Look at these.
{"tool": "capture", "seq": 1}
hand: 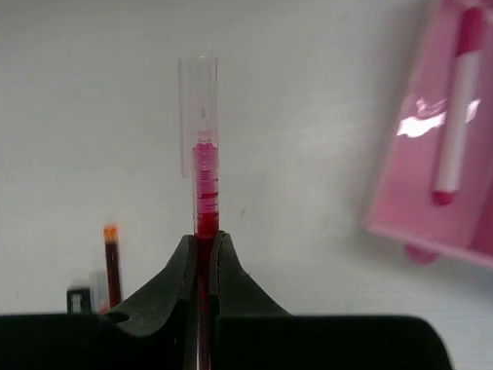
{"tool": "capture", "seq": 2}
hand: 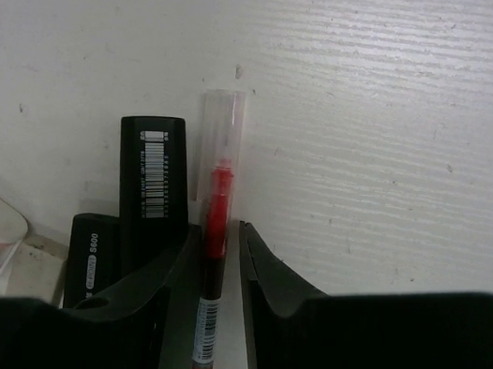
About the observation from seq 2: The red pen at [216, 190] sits 14.5 cm from the camera.
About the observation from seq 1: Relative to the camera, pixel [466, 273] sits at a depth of 25.3 cm.
